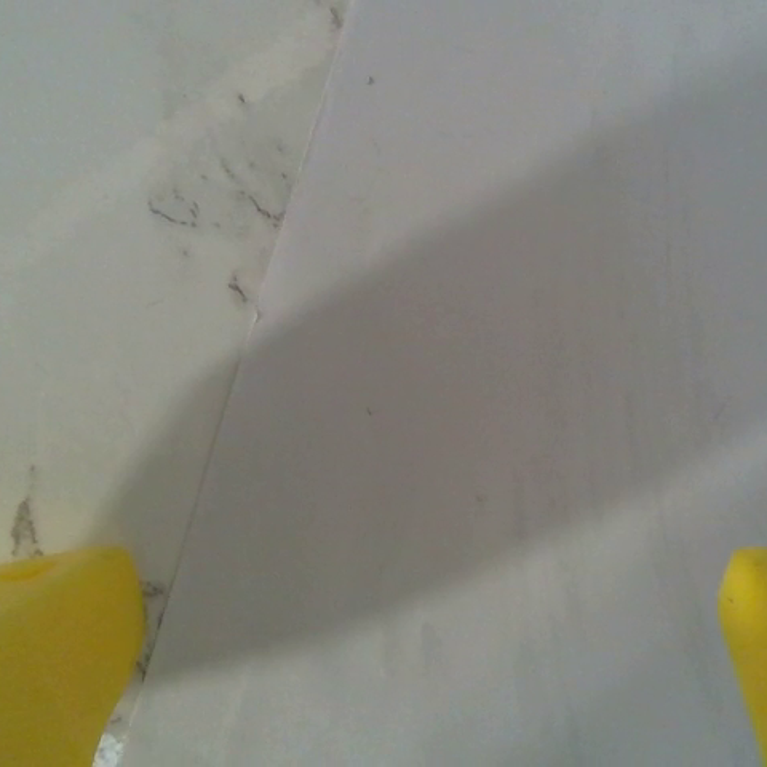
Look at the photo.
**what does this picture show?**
A close view of a plain pale grey surface beside an off-white one with dark marks, with a wide shadow across them and yellow gripper fingers at the lower corners.

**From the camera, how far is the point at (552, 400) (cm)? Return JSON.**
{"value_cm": 11.6}

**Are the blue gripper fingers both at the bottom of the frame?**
They're at the bottom, but yellow, not blue.

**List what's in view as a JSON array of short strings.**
["yellow gripper finger at lower left", "yellow gripper finger at lower right", "plain pale grey flat surface", "off-white surface with dark marks", "broad shadow"]

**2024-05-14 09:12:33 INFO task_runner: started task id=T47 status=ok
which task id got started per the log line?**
The log line says task T47 was started.

